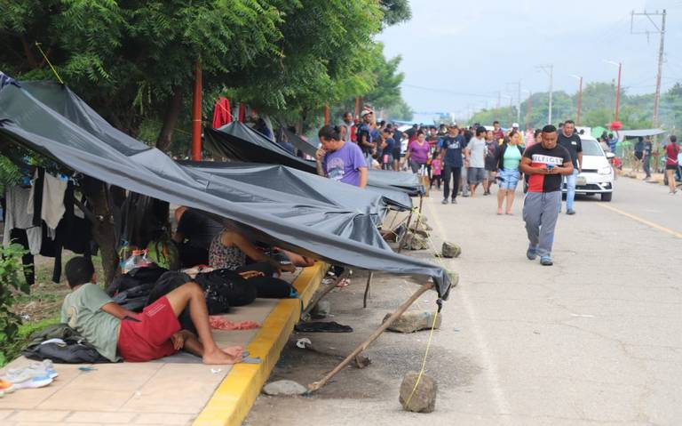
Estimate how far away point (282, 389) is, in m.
6.088
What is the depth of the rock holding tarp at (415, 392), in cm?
569.5
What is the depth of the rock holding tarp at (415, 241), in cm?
1346.1
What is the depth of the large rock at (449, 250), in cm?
1274.6
